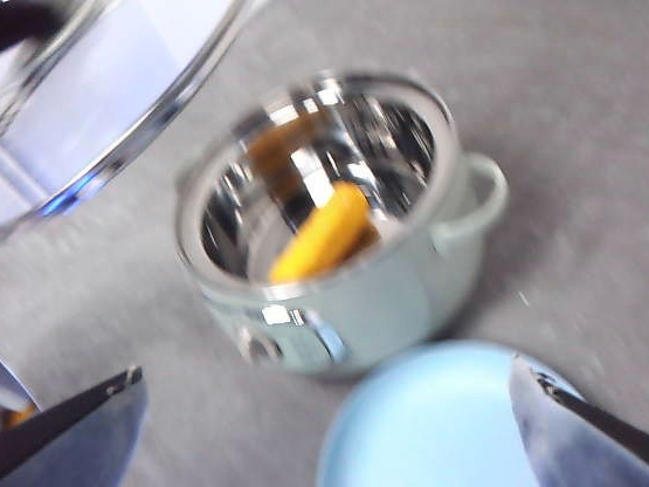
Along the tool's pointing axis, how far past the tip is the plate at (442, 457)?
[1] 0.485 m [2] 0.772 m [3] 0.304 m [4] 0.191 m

[4] 0.191 m

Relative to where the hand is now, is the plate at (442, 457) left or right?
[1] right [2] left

[1] right

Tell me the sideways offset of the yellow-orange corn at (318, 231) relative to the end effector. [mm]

Left by 12 mm.

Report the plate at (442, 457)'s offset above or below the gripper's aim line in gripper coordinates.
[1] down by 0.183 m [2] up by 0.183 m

[1] down by 0.183 m

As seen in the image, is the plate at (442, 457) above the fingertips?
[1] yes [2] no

[2] no

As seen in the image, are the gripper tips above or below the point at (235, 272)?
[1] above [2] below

[2] below

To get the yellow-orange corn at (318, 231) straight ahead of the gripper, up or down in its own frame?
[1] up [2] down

[2] down

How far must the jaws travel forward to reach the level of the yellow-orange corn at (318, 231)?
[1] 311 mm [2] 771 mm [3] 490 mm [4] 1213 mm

[1] 311 mm

